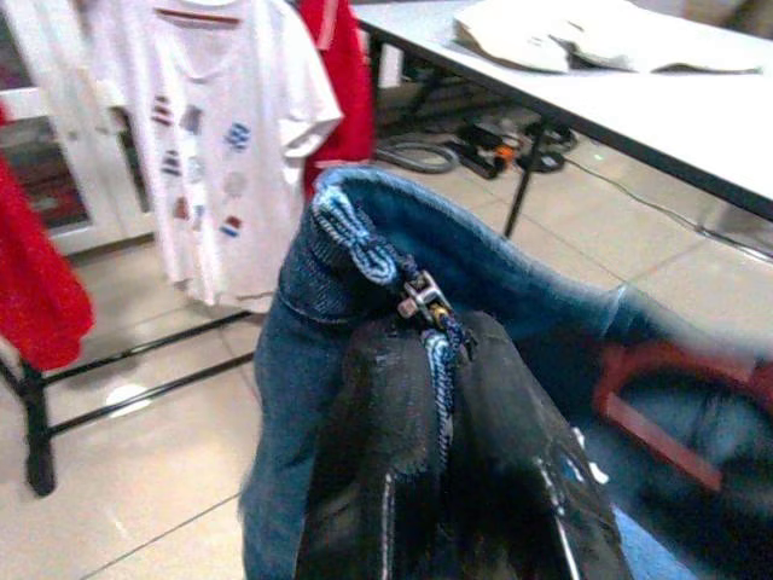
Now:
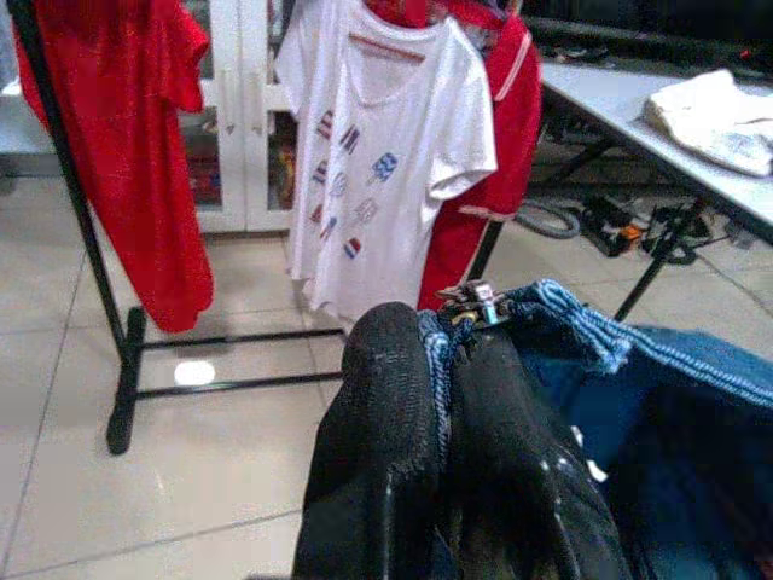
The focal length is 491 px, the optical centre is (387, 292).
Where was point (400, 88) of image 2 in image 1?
[227, 55]
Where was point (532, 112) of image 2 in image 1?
[357, 54]
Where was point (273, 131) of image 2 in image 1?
[123, 128]
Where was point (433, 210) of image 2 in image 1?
[295, 170]
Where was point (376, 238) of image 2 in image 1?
[253, 209]
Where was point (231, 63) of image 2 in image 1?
[50, 65]
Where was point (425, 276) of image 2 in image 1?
hidden
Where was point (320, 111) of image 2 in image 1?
[150, 98]
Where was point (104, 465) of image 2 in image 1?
[36, 508]
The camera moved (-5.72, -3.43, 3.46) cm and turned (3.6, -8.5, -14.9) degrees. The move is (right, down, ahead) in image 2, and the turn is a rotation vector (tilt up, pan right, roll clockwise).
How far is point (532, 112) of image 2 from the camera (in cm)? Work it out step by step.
Same point in image 1: (357, 54)
Lens distortion: small
Corrected for the turn = (357, 54) rotated by (-3.6, 8.5, 14.9) degrees = (486, 98)
Shift in x = 486 - 532 = -46 px
Pixels from centre = 486 - 387 = 99 px
Depth = (focal length * move right - pixels from centre * move ahead) / shift = (491 * (-5.72) - 99 * 3.46) / (-46) = (-2808.52 - 342.54) / (-46) = -3151.06 / (-46) = 68.5 cm
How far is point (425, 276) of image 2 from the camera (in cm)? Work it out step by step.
Same point in image 1: hidden, so can't triangulate
Depth ~ 91.3 cm
